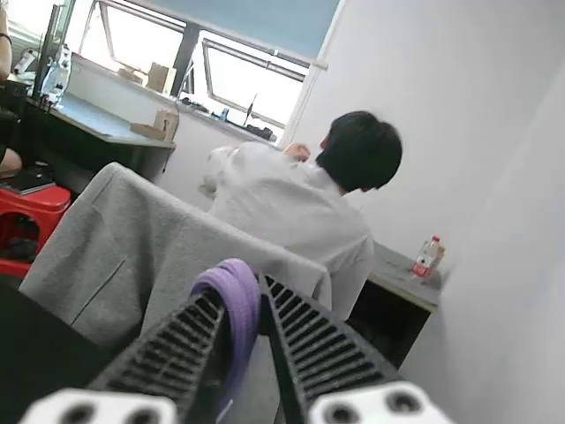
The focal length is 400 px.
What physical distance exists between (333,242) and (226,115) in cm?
200.8

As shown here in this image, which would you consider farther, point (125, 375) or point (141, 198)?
point (141, 198)

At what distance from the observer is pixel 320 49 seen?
2.331m

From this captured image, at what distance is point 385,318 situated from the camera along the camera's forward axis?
1.851 m

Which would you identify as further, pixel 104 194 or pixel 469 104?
pixel 469 104

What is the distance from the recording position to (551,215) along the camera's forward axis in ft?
4.789

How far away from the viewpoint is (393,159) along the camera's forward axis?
2.680ft

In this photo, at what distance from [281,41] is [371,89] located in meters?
0.667

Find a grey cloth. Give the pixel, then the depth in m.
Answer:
(132, 238), 0.736 m

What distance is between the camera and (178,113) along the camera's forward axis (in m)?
2.720

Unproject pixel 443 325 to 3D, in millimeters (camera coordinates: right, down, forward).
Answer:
(759, 534, 1822)

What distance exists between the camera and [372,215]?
7.071ft

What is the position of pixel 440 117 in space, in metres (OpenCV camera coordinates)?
(0.842, -0.464, 2.063)

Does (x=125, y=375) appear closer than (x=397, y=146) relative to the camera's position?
Yes

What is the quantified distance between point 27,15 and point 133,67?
29.64 inches

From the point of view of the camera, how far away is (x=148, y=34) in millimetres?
2854

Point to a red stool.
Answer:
[26,208]

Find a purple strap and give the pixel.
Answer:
[231,278]

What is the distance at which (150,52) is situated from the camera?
285.8 cm

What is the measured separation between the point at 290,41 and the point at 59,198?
61.69 inches
